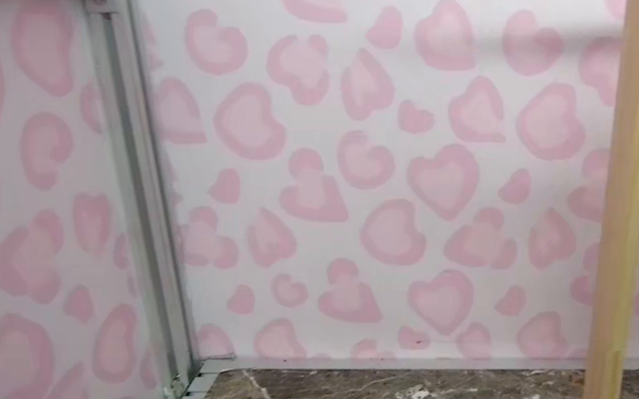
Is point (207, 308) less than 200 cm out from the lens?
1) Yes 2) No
1
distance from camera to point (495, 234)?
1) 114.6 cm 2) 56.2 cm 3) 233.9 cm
2
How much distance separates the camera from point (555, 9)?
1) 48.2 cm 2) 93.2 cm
1
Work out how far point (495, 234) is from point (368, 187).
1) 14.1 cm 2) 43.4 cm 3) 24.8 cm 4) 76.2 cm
1
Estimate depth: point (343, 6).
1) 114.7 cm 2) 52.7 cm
2
